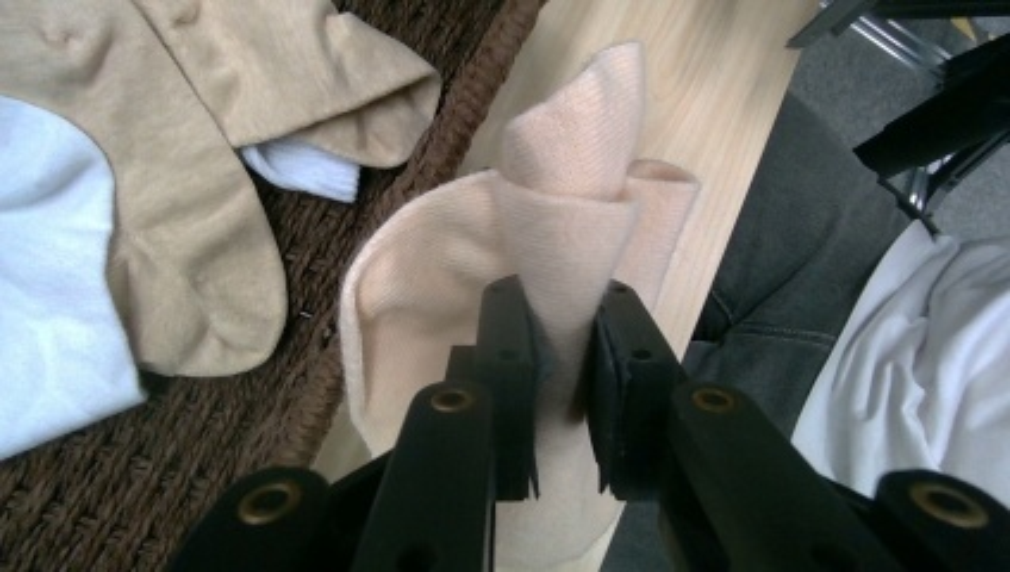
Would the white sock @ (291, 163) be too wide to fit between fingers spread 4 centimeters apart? no
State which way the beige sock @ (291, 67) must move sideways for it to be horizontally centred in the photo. right
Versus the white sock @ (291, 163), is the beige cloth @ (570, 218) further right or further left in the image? right
